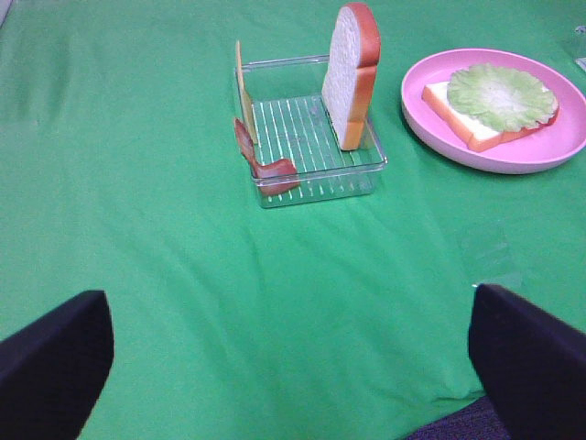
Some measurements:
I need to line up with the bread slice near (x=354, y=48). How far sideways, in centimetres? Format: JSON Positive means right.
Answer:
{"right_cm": 6.7}
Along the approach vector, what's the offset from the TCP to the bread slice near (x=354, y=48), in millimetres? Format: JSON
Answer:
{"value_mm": 364}
